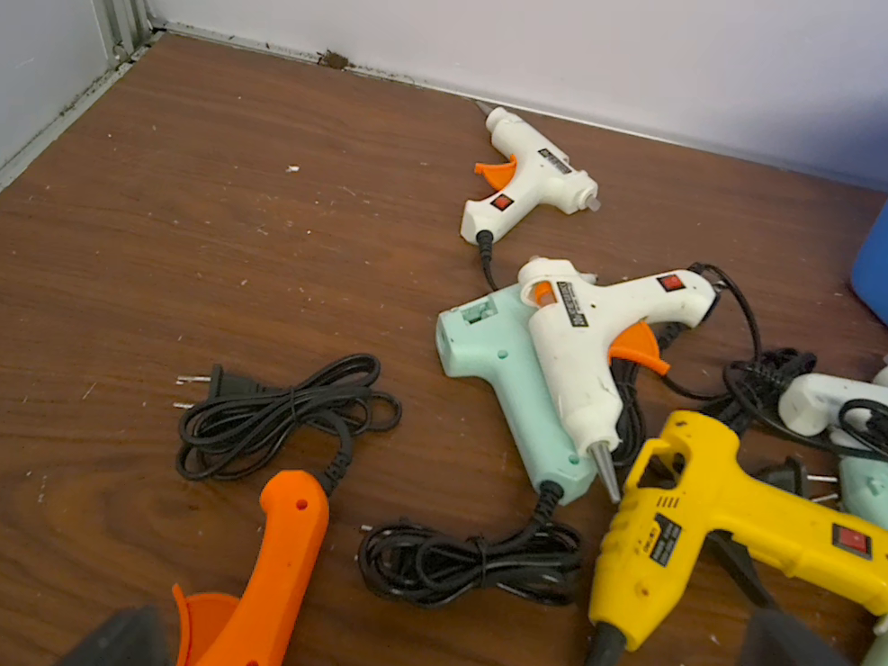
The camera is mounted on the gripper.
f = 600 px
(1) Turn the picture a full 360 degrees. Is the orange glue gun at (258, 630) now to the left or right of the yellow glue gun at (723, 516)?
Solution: left
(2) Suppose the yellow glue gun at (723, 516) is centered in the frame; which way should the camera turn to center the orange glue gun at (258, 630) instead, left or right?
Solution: left
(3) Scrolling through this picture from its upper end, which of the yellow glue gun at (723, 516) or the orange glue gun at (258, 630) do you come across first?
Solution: the yellow glue gun
